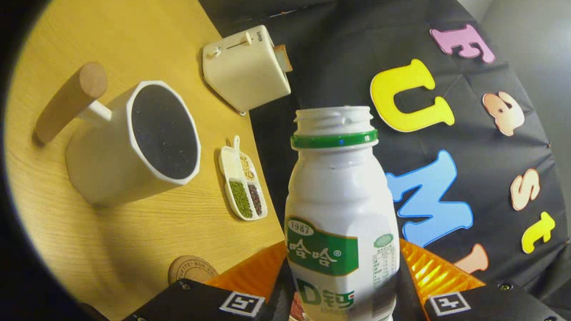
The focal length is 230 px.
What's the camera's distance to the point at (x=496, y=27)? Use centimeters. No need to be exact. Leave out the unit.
94

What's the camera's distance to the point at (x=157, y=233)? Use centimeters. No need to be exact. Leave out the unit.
22

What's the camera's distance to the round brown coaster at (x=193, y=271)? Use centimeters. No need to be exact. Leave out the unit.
23

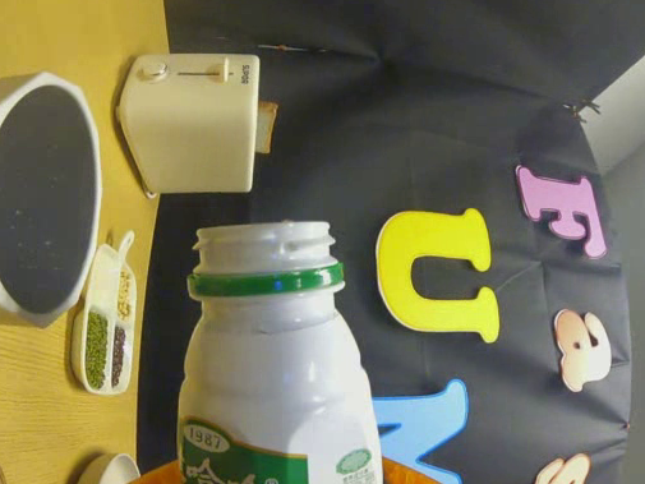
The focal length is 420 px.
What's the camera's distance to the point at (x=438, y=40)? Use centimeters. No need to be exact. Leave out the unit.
94

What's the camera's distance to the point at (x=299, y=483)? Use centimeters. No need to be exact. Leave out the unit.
8

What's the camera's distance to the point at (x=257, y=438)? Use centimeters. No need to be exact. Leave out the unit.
8

